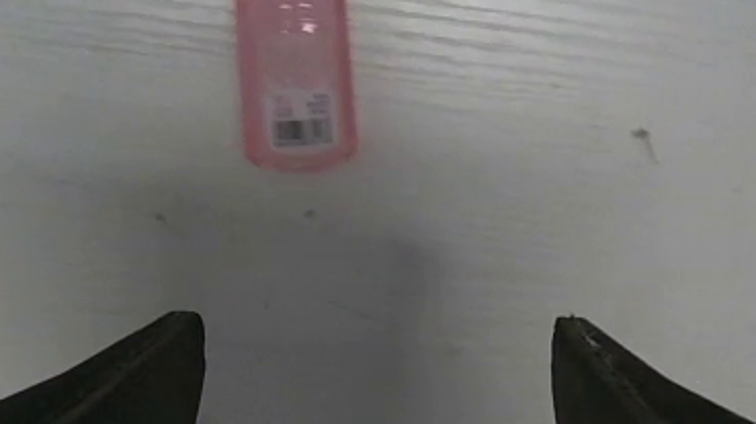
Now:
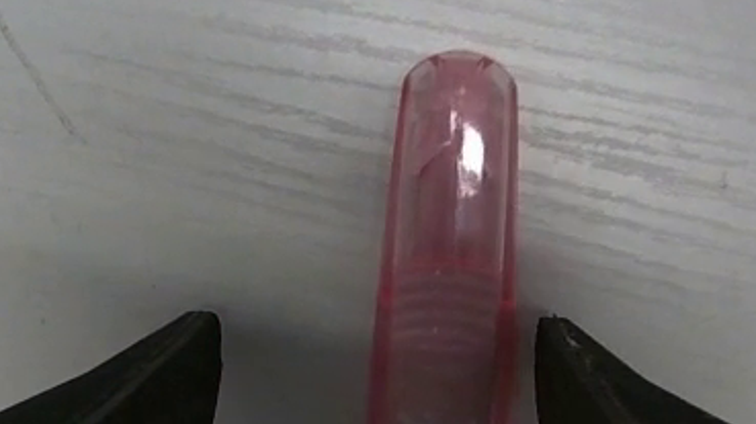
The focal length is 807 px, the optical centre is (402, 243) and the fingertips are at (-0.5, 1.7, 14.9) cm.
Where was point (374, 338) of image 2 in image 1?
[237, 26]
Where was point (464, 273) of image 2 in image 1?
out of view
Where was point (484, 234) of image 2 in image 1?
out of view
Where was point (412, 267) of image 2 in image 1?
out of view
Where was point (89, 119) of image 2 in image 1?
out of view
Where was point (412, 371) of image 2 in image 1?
[271, 47]
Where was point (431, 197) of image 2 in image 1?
out of view
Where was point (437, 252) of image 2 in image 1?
out of view
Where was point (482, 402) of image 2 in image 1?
[329, 65]
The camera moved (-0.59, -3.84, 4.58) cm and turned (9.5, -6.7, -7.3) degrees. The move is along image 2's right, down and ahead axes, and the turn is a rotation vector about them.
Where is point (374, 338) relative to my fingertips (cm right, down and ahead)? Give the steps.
Same point in image 1: (237, 26)
Lens distortion: small
Without the rotation = (237, 26) rotated by (-9.5, 6.7, 7.3) degrees = (356, 154)
Disparity in y = 154 − 338 = -184 px
Pixels from centre = 154 − 243 = -89 px
Depth = (focal length × move down − pixels from centre × move ahead) ÷ disparity = (807 × (-3.84) − (-89) × 4.58) ÷ (-184) = (-3098.88 − (-407.62)) ÷ (-184) = -2691.26 ÷ (-184) = 14.6 cm
Right of the camera = (x − centre x) × depth ÷ focal length = (374 − 402) × 14.6 ÷ 807 = -0.5 cm
Down from the camera = (y − centre y) × depth ÷ focal length = (338 − 243) × 14.6 ÷ 807 = 1.7 cm
Offset = (right, down, depth) − fingertips = (-0.5, 1.7, 14.6) − (-0.5, 1.7, 14.9) = (0.0, 0.0, -0.3) cm
Between the fingers? yes
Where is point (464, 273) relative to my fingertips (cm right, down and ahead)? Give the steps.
Same point in image 1: out of view, so can't triangulate
Depth ≈ 14.3 cm
Right of the camera = (x − centre x) × depth ÷ focal length = (464 − 402) × 14.3 ÷ 807 = 1.1 cm
Down from the camera = (y − centre y) × depth ÷ focal length = (273 − 243) × 14.3 ÷ 807 = 0.5 cm
Offset = (right, down, depth) − fingertips = (1.1, 0.5, 14.3) − (-0.5, 1.7, 14.9) = (1.6, -1.2, -0.6) cm
Between the fingers? maybe
